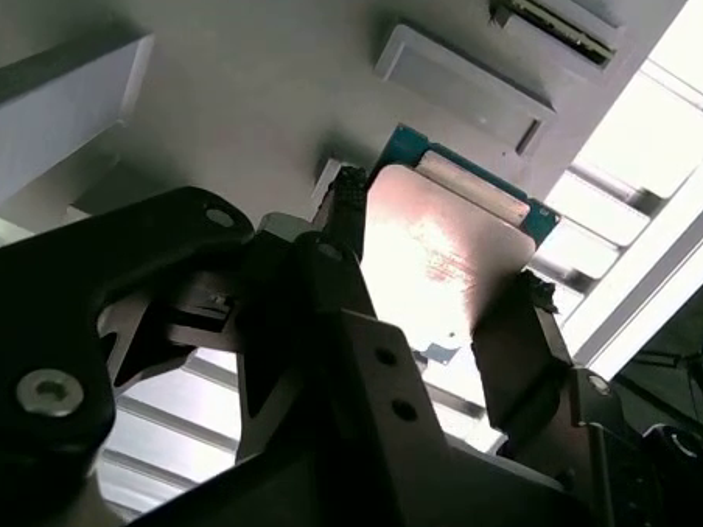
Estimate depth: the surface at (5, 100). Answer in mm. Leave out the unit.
140
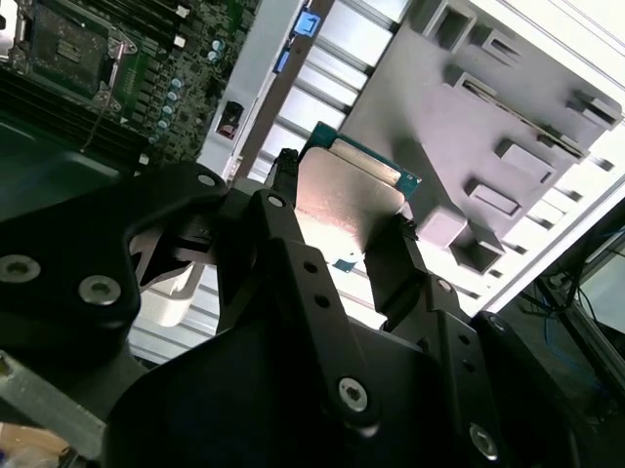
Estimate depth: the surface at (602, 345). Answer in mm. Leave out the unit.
1147
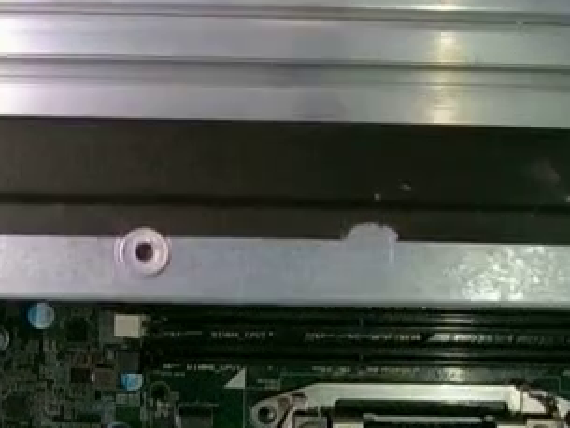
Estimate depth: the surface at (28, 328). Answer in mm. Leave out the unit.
215
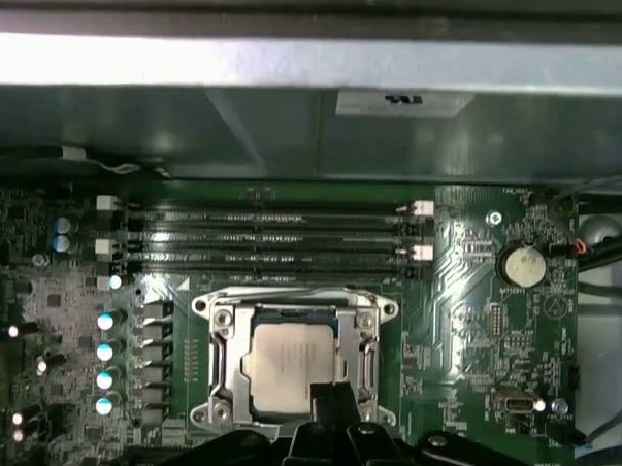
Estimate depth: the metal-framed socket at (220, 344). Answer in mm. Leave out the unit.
199
